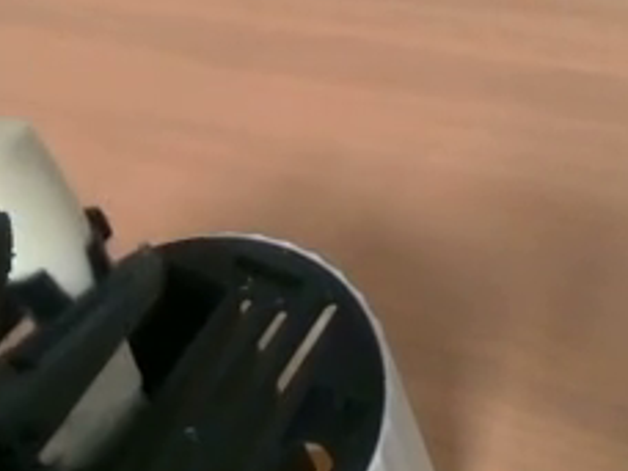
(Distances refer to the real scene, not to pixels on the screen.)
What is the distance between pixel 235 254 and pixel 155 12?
553 millimetres

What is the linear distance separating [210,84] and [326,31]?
0.351 feet

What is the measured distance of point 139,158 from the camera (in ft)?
2.384

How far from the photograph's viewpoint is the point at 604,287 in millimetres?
541

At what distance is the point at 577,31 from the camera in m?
0.686

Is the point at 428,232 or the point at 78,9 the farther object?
the point at 78,9

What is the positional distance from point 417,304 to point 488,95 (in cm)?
19.3

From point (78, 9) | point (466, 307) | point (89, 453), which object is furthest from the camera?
point (78, 9)

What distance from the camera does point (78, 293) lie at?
28.2cm

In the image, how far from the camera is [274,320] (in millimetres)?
323

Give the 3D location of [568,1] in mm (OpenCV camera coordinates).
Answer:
(199, -183, 712)

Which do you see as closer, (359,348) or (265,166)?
(359,348)

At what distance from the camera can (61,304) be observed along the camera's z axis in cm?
27.7

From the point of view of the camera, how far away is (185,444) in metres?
0.297

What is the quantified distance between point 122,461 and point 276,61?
1.679 feet

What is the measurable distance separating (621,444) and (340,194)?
261 millimetres

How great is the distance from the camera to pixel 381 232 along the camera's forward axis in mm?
611

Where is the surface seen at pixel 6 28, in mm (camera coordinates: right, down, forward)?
(-307, -206, 892)

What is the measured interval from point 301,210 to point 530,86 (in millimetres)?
191

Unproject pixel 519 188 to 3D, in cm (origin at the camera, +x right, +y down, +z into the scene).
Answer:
(13.7, -3.1, 60.7)

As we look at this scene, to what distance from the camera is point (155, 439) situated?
301 millimetres

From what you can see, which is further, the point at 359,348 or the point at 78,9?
the point at 78,9

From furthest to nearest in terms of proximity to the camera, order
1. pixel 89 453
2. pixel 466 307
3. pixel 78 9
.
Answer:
1. pixel 78 9
2. pixel 466 307
3. pixel 89 453
